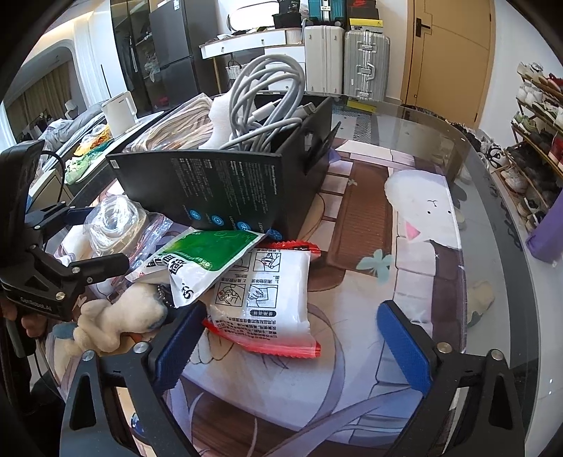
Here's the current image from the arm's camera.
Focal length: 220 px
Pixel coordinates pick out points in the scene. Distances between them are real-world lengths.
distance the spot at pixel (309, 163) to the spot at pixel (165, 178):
10 cm
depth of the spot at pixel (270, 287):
11 cm
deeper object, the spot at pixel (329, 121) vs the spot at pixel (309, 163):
the spot at pixel (329, 121)
